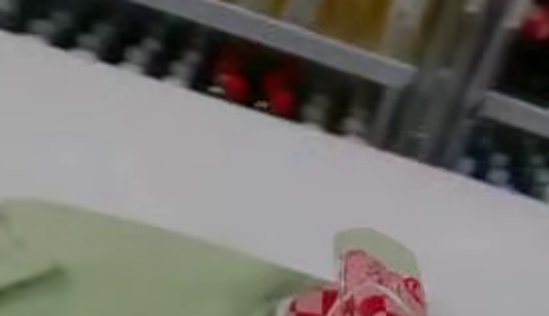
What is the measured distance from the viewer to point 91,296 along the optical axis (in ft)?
1.041

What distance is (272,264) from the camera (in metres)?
0.369

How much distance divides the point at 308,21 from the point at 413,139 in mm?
230

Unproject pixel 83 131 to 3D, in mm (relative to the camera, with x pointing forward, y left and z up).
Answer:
(433, 117, 15)

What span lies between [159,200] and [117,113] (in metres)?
0.092

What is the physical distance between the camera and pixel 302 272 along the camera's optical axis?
374mm

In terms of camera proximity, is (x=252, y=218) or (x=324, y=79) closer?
(x=252, y=218)

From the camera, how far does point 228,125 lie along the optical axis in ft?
1.599

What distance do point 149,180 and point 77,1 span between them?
2.871 ft

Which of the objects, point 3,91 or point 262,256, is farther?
point 3,91

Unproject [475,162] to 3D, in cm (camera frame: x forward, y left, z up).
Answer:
(119.0, -37.0, -0.7)

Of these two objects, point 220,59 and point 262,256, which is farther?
point 220,59

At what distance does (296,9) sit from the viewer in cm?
97.4

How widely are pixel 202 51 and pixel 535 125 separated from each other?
563 millimetres

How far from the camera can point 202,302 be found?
333mm

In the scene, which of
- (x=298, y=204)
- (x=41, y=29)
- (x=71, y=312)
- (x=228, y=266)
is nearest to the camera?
(x=71, y=312)

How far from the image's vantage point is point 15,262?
32.2cm

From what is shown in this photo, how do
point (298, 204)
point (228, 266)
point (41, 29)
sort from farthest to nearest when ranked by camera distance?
point (41, 29), point (298, 204), point (228, 266)

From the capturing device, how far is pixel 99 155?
0.416 m

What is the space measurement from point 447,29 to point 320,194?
0.557 meters

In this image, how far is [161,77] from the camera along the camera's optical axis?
1079 mm

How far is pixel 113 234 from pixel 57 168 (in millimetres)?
64

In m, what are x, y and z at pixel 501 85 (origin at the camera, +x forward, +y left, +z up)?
(1.000, -0.350, 0.111)
